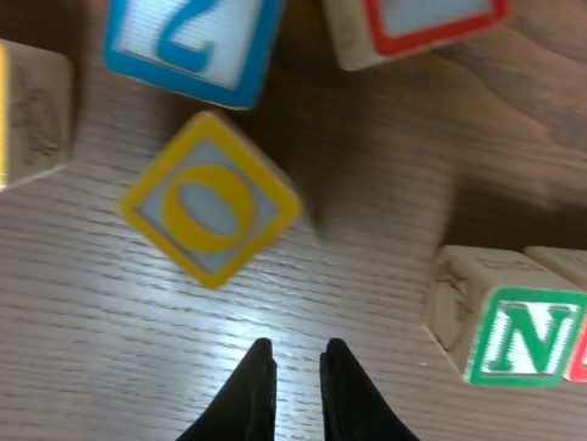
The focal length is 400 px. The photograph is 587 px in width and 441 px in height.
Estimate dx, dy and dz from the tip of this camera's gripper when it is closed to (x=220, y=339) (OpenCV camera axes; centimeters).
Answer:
(-2.3, 0.5, 3.4)

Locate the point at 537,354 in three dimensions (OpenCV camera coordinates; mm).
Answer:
(66, 36, 107)

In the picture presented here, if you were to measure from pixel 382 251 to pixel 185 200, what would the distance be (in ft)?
0.22

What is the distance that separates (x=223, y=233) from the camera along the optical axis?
0.09 m

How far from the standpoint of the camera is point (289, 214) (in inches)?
3.48

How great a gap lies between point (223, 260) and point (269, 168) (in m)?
0.02

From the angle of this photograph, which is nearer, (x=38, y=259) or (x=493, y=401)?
(x=38, y=259)

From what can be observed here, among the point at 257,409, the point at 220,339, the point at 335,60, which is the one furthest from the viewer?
the point at 220,339

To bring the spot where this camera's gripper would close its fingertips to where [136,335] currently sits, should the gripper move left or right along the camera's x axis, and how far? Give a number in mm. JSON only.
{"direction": "left", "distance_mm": 49}

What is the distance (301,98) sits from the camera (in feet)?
0.36

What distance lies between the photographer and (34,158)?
9.0 cm

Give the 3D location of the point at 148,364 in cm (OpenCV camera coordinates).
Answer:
(-4.7, 4.7, 12.9)

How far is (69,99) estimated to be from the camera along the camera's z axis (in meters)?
0.10

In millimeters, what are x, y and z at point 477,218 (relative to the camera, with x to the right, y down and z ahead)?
(59, -1, 127)

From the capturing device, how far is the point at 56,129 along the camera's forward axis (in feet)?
0.32

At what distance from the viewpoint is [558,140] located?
12.2 cm

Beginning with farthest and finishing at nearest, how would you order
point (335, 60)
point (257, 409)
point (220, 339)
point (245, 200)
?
point (220, 339) → point (335, 60) → point (245, 200) → point (257, 409)

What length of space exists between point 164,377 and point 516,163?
0.434 feet

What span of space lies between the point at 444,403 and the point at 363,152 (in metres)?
0.10

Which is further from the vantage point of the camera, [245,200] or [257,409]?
[245,200]

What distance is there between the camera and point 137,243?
11.7 cm

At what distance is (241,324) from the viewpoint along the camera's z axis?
0.421ft

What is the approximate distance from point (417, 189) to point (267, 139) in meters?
0.05

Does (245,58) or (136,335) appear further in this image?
(136,335)

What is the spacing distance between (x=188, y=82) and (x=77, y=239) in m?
0.07

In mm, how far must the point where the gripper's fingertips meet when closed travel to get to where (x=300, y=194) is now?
48

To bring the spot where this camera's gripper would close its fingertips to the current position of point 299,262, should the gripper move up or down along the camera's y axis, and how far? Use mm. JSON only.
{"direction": "up", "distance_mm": 21}
